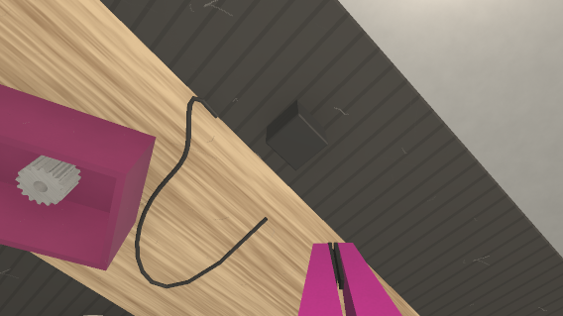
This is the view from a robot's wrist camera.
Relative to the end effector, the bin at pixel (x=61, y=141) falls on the left.
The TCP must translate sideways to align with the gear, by 7.2 in left.
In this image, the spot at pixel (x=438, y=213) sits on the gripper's right.
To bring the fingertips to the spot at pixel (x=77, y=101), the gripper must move 6.4 in left, 0.7 in up and 5.0 in forward.
